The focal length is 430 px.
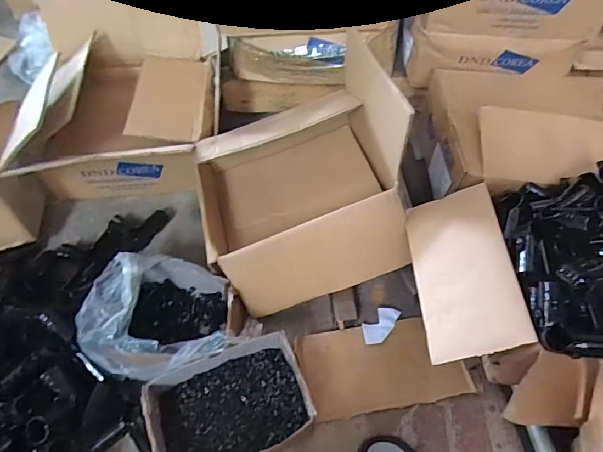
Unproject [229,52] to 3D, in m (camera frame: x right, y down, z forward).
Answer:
(-0.150, -0.365, 0.925)

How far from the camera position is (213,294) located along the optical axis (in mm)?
803

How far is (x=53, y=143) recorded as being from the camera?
867mm

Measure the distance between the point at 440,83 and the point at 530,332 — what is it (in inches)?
19.60

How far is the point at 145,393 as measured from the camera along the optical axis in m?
0.60

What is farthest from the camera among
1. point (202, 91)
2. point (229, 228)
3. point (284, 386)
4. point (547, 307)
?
point (202, 91)

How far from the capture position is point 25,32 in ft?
4.08

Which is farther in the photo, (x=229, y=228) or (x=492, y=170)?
(x=229, y=228)

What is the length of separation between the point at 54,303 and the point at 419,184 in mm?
699

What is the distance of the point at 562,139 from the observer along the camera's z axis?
723mm

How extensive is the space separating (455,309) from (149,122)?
0.66 meters

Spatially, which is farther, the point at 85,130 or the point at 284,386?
the point at 85,130

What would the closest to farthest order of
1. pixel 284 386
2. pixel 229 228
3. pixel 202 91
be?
pixel 284 386 → pixel 229 228 → pixel 202 91

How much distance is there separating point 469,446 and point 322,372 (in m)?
0.25

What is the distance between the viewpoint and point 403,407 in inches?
27.03

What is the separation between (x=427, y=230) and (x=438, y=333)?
0.571 ft

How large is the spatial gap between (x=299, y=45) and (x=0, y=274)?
2.047ft

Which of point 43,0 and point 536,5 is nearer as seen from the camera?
point 536,5

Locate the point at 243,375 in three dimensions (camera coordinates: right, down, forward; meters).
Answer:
(-0.087, 0.228, 0.668)

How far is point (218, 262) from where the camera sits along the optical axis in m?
0.70

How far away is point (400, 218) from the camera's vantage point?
70.2cm

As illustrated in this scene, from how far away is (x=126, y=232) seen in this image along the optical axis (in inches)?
32.64

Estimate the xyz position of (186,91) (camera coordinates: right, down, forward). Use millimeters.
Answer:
(-241, -283, 934)
